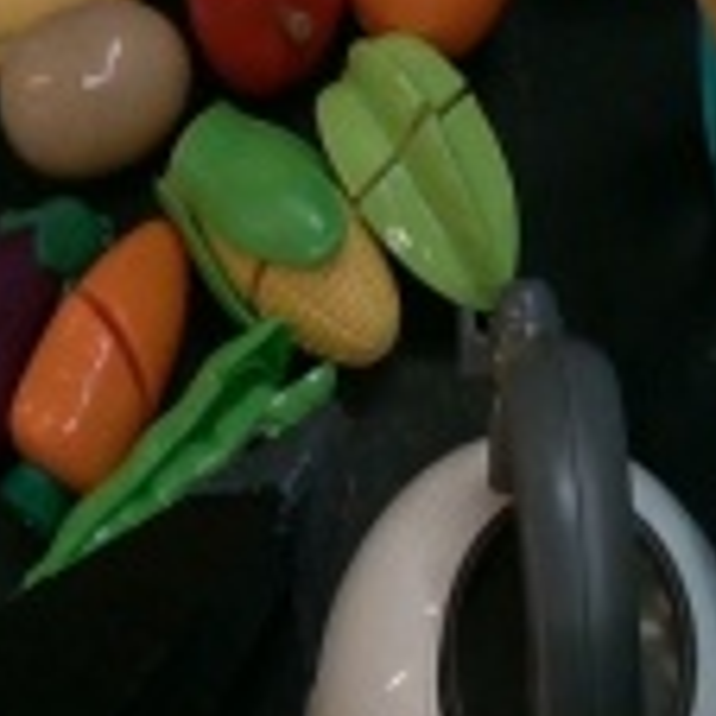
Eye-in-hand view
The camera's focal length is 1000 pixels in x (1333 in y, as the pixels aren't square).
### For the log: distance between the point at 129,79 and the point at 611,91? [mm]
Roughly 155 mm

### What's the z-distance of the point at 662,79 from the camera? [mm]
Roughly 330 mm

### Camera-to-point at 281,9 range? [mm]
Roughly 311 mm

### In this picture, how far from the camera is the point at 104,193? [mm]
Roughly 335 mm

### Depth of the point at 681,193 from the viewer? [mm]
Roughly 314 mm

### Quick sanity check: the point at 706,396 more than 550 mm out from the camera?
No

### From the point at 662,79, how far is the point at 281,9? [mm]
Roughly 129 mm

